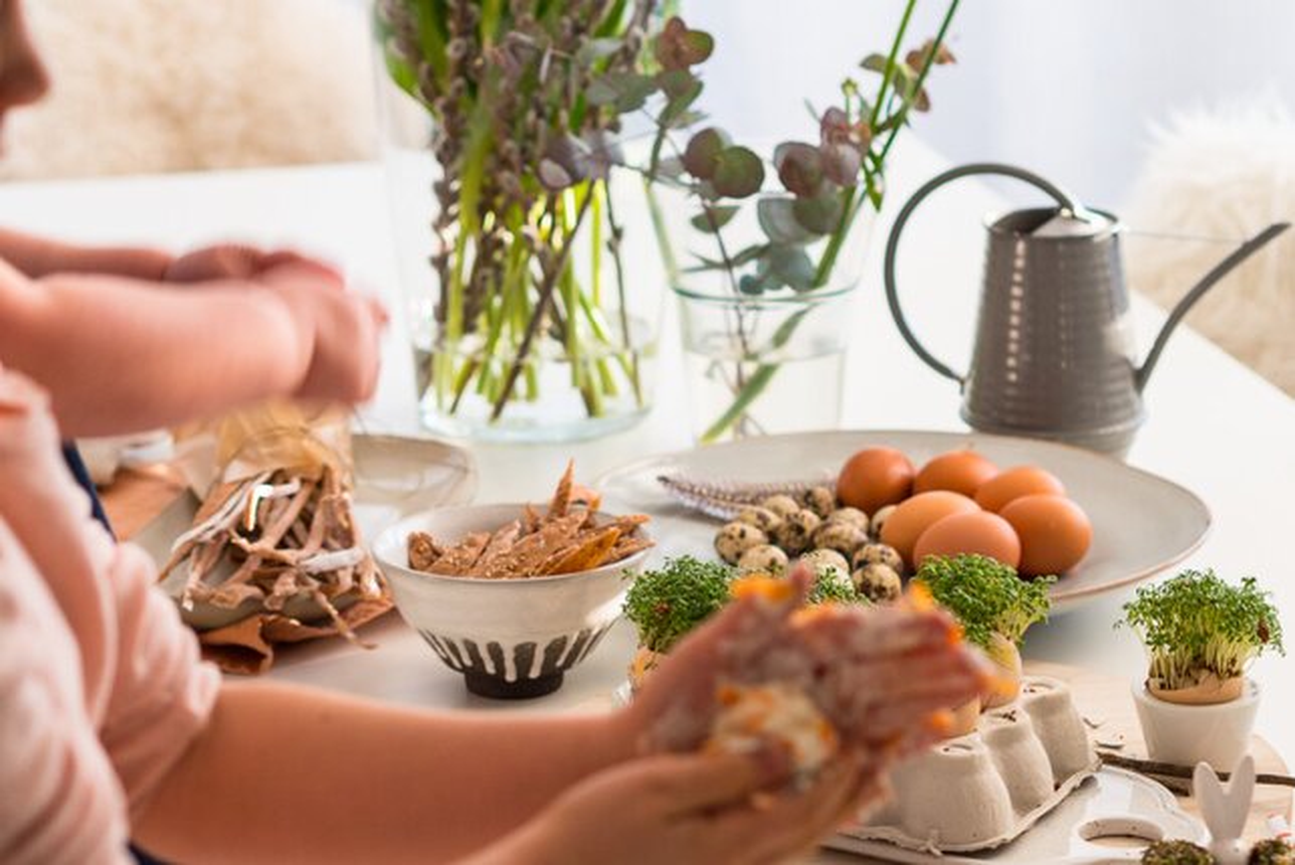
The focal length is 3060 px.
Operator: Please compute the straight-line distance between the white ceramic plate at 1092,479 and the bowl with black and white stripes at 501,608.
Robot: 0.41 meters
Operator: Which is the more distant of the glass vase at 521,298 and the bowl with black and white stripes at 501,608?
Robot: The glass vase
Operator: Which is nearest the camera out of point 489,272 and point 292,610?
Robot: Point 292,610
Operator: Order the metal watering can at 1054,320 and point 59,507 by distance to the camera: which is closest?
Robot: Point 59,507
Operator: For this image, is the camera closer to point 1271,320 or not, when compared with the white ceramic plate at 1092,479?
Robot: No
